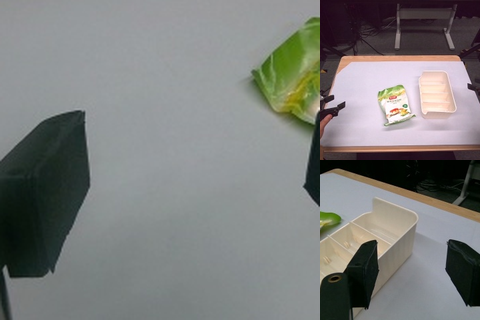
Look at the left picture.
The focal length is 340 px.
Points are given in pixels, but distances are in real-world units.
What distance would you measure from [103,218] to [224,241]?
0.08 meters

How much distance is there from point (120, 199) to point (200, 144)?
75 millimetres

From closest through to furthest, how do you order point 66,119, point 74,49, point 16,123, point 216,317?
point 66,119, point 216,317, point 16,123, point 74,49

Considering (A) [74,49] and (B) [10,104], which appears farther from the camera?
(A) [74,49]

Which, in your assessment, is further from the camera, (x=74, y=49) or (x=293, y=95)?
(x=74, y=49)

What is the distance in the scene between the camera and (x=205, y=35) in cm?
34.5

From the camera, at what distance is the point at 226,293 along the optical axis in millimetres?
191

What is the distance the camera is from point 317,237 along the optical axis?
21.4cm

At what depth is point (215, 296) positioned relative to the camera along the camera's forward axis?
190 millimetres

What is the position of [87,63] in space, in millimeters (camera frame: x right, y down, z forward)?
(-65, -86, 309)

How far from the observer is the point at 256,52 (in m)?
0.33

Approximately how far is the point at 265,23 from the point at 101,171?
0.26 metres

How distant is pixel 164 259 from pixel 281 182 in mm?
100

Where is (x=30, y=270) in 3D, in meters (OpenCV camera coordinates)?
(-0.030, 0.026, 0.082)

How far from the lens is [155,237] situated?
21.0cm

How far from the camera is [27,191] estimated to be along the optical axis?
75 millimetres

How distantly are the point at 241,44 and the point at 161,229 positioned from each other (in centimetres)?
21.8

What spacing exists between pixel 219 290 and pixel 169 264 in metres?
0.03

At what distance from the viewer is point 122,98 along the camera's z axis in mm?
282

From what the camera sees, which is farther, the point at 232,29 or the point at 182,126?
the point at 232,29

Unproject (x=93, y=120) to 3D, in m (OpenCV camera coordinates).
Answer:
(-0.050, -0.030, 0.266)

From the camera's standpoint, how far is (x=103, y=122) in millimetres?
266

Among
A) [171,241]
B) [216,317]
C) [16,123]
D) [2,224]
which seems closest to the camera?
[2,224]
